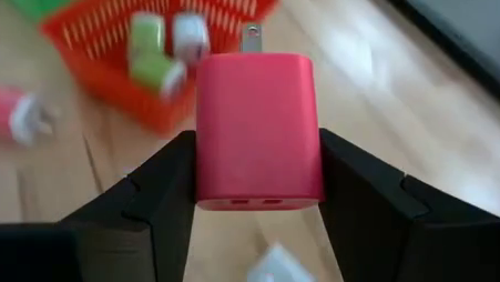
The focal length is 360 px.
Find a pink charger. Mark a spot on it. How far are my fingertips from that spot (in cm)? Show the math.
Where the fingertips would meet: at (264, 152), depth: about 10.9 cm
Pink charger: at (259, 173), depth: about 9.1 cm
Ahead = object depth - fingertip depth = 9.1 - 10.9 = -1.8 cm
Right of the fingertips: about -0.3 cm
Down from the fingertips: about 0.2 cm
Distance = sqrt(ahead^2 + right^2 + down^2) = sqrt((-1.8)^2 + (-0.3)^2 + 0.2^2) = 1.8 cm
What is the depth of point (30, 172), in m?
0.228
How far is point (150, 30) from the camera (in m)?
0.284
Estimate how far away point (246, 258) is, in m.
0.218
